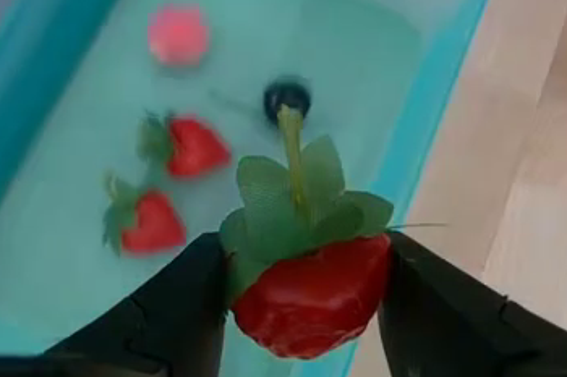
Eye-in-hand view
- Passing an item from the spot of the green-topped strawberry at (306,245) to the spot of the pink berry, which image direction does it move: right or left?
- Left.
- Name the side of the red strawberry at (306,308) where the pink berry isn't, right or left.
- Right.
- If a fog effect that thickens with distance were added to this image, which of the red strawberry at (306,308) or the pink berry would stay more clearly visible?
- The red strawberry.
